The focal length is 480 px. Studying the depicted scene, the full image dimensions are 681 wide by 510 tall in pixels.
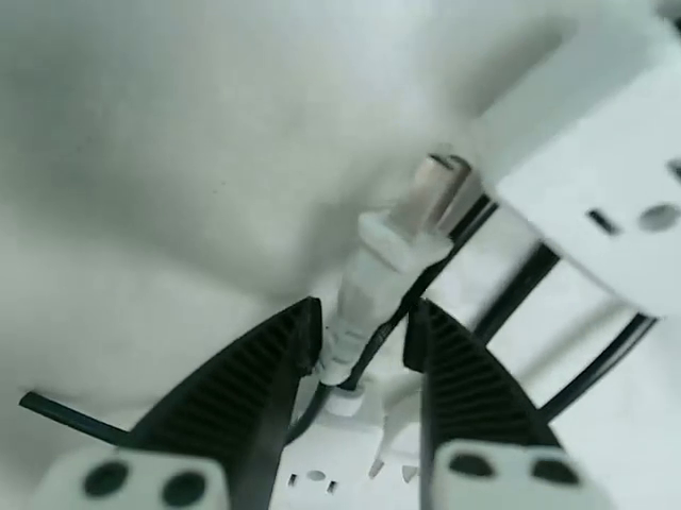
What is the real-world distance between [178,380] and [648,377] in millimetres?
140

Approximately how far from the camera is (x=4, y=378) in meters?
0.151

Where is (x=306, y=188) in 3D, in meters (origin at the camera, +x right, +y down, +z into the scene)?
(-0.010, -0.015, 0.105)

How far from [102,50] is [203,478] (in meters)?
0.076

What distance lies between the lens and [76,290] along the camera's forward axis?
0.126 m

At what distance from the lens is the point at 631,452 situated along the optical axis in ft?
0.537

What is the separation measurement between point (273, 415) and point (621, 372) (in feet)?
0.336

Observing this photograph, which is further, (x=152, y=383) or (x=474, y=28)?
(x=152, y=383)

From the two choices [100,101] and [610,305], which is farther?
[610,305]

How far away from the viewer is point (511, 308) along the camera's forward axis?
0.120 metres

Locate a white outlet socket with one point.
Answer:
(597, 181)

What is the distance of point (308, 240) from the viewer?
114 millimetres

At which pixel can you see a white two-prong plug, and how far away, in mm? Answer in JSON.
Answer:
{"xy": [389, 250], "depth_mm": 101}

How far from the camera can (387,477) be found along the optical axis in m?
0.178

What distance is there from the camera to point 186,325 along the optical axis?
13.3 centimetres

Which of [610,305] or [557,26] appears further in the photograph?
[610,305]

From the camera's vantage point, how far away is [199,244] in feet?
0.379

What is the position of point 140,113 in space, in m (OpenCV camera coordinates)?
(-0.041, -0.028, 0.095)

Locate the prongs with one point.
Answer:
(443, 179)

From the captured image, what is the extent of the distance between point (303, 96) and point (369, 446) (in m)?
0.099
